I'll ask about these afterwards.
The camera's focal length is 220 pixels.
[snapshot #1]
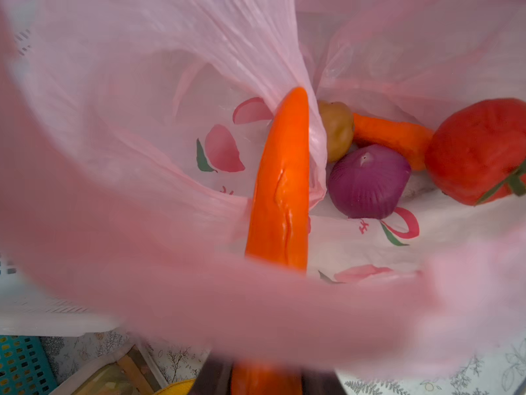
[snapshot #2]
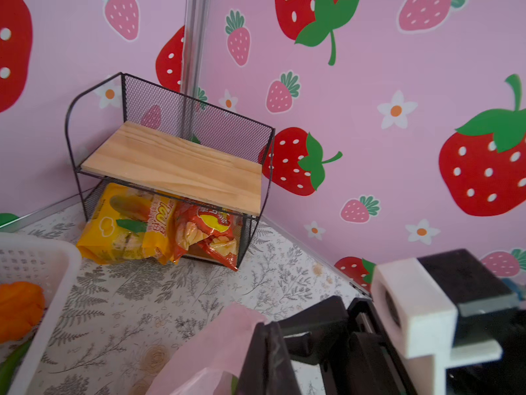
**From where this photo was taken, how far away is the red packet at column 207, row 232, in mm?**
393 millimetres

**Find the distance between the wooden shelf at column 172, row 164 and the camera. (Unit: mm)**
409 millimetres

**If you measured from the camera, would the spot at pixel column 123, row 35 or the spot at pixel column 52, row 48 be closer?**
The spot at pixel column 52, row 48

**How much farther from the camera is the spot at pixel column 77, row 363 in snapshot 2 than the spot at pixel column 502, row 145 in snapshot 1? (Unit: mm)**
173 millimetres

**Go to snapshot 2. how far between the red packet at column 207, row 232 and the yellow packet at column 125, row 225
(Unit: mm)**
143 millimetres

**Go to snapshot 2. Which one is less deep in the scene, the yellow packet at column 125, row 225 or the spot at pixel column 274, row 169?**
The yellow packet at column 125, row 225

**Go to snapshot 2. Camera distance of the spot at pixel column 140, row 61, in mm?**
489 millimetres

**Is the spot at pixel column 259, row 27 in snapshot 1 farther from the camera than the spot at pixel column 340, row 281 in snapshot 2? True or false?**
False

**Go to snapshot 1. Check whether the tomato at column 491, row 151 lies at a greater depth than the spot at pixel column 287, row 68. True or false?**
True

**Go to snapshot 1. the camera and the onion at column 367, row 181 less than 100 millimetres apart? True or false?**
False

